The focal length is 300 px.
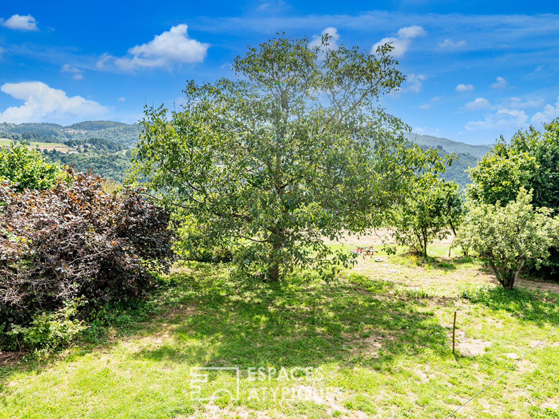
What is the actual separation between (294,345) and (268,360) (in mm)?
1110

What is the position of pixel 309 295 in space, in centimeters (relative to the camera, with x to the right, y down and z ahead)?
(123, 354, 1222)

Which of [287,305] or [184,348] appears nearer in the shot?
[184,348]

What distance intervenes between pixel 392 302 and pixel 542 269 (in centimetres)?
930

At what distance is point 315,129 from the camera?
415 inches

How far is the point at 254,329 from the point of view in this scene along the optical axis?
9.03 m

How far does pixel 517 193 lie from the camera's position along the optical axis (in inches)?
636

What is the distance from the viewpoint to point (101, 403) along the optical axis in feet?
18.0

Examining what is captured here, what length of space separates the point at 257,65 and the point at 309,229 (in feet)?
23.0

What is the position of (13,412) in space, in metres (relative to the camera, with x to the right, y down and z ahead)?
(-4.78, 3.65, 5.12)

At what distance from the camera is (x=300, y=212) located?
28.6 feet

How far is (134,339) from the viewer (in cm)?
803

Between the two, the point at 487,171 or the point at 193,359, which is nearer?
the point at 193,359

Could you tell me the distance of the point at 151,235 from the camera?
10.7 m

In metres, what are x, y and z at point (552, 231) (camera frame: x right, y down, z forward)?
(10.36, 0.82, 11.73)

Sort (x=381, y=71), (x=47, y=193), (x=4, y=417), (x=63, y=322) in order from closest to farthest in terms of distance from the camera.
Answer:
(x=4, y=417) → (x=63, y=322) → (x=47, y=193) → (x=381, y=71)

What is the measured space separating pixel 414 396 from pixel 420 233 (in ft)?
53.3

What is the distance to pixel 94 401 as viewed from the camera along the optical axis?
5.52 m

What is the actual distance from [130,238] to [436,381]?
31.6 feet

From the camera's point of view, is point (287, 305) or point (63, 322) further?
point (287, 305)

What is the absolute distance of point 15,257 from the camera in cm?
677

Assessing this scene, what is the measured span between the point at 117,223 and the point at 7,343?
4.09 metres

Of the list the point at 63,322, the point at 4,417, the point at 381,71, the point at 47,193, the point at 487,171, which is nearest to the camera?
the point at 4,417
